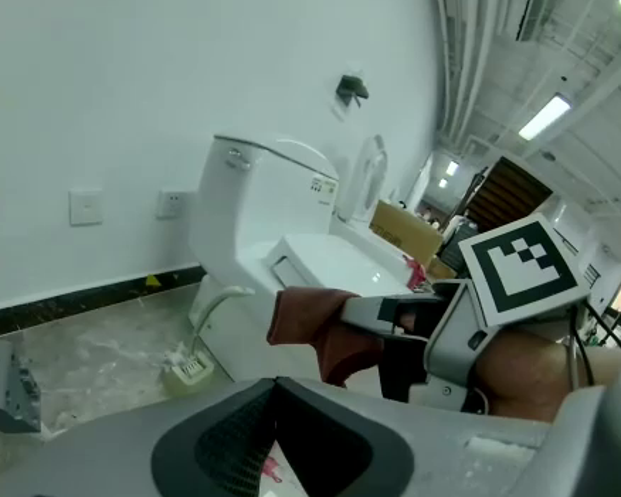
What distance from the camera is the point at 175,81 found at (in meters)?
0.405

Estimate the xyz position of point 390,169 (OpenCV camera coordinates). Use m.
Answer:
(0.938, -0.922, 2.426)

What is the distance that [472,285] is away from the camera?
12.1cm

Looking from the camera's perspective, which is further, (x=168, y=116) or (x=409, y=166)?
(x=409, y=166)

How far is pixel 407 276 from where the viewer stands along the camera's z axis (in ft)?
3.492

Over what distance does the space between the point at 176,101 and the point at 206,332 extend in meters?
0.689

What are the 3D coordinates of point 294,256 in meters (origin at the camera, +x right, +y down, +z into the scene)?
(-0.028, 0.015, 0.377)

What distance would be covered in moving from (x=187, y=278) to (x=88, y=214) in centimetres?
46.4

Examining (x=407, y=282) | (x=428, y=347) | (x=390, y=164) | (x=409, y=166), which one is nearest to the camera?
(x=428, y=347)

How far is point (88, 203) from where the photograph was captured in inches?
14.05

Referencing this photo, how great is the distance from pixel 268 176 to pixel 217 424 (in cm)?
44.8

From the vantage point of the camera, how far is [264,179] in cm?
43.4

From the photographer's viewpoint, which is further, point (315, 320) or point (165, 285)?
point (165, 285)

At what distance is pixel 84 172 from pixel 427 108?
3.433 meters

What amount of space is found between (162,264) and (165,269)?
2.8cm

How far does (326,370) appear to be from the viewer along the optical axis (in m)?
0.192

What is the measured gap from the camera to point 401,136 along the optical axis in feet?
7.129

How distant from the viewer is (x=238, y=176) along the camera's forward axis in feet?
1.314

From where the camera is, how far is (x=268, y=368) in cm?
48.5

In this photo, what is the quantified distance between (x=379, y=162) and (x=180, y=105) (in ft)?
3.499

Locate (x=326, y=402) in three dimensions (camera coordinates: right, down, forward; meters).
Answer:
(0.008, 0.062, 0.074)

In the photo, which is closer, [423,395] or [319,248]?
[423,395]

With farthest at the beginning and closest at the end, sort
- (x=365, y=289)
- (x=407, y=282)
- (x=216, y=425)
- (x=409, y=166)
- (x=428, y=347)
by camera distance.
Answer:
(x=409, y=166) > (x=407, y=282) > (x=365, y=289) > (x=428, y=347) > (x=216, y=425)
